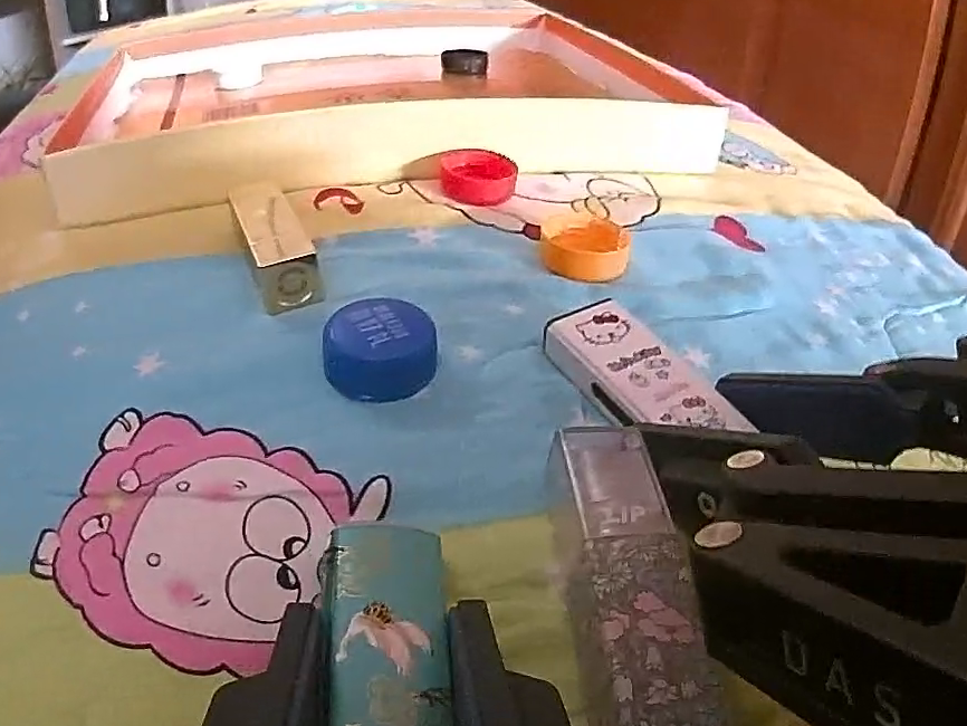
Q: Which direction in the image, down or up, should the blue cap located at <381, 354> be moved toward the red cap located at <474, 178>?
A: Up
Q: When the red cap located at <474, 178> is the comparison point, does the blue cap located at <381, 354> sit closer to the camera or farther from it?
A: Closer
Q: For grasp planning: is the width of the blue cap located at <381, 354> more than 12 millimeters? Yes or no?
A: Yes
